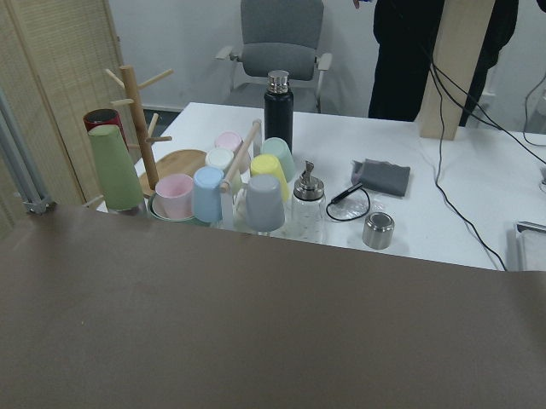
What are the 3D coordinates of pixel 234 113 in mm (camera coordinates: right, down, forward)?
(-125, -295, 1258)

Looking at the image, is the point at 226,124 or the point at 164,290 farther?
the point at 226,124

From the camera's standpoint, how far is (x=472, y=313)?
21.21 inches

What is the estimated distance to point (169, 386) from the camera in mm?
462

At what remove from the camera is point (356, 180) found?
944 mm

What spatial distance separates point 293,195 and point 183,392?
0.35 metres

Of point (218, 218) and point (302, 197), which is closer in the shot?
point (302, 197)

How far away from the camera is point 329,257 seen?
62.0 centimetres

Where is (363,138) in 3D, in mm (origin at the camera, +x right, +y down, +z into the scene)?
(253, -194, 1123)

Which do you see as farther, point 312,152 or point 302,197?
point 312,152

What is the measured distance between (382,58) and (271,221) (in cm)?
96.4

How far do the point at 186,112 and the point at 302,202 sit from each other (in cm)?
74.2

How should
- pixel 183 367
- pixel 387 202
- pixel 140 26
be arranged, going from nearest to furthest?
pixel 183 367 → pixel 387 202 → pixel 140 26

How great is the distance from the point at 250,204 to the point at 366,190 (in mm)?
355

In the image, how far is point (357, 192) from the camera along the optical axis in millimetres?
917

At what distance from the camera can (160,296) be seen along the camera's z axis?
0.56 metres

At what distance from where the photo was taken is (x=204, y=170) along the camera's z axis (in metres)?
0.70

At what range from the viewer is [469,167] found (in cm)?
101.1

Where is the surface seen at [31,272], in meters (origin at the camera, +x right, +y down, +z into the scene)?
(-0.366, 0.099, 0.599)

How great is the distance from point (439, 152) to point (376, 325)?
0.69 meters

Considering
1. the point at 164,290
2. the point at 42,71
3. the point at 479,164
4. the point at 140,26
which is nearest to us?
the point at 164,290

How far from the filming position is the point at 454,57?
3.242 ft

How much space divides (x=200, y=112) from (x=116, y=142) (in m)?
0.62
